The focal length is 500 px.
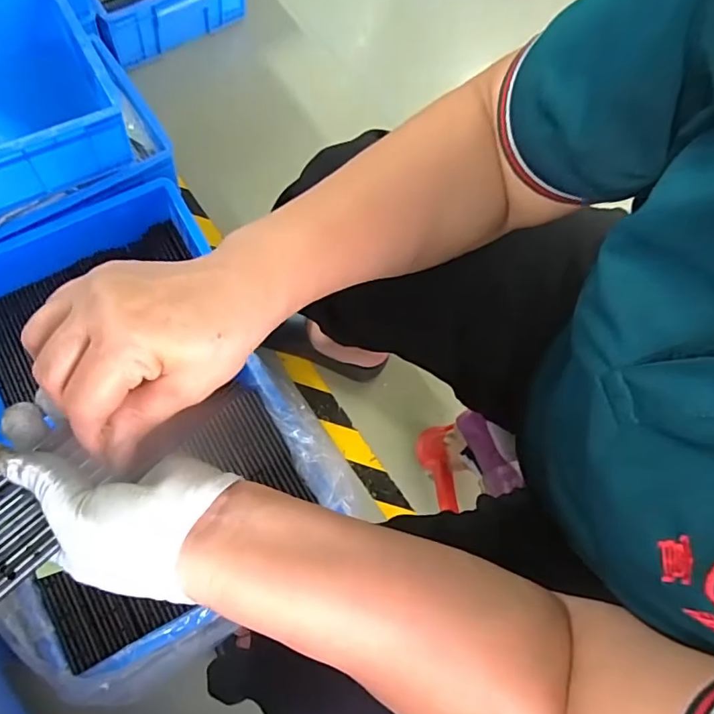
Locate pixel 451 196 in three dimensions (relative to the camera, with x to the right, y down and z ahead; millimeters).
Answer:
(48, -87, 307)

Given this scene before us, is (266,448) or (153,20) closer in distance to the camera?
(266,448)

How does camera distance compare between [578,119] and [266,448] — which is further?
[266,448]

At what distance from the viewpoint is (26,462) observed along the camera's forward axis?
21.9cm

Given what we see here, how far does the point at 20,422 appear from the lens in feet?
0.79

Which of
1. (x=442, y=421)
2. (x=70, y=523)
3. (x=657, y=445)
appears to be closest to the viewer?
(x=70, y=523)

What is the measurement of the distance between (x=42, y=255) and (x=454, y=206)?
0.73 m

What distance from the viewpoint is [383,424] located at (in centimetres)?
80.9

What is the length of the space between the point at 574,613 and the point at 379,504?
50.1cm

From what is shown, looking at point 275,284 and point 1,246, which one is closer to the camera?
point 275,284

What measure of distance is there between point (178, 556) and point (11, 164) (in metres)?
0.73

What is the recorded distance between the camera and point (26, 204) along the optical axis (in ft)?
2.39

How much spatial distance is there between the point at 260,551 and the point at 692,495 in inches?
6.71

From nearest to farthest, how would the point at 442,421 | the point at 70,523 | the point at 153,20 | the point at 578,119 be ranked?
1. the point at 70,523
2. the point at 578,119
3. the point at 442,421
4. the point at 153,20

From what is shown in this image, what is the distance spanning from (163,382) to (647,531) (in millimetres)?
220

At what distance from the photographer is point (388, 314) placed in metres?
0.43

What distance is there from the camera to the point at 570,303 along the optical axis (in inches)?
15.88

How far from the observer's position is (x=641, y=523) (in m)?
0.23

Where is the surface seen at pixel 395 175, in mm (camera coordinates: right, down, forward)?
(17, -97, 295)

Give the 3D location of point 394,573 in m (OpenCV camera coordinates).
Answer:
(0.016, 0.107, 0.235)

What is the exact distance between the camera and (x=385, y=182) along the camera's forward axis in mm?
290

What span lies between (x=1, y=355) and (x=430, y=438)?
0.69m

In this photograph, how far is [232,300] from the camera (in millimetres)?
230
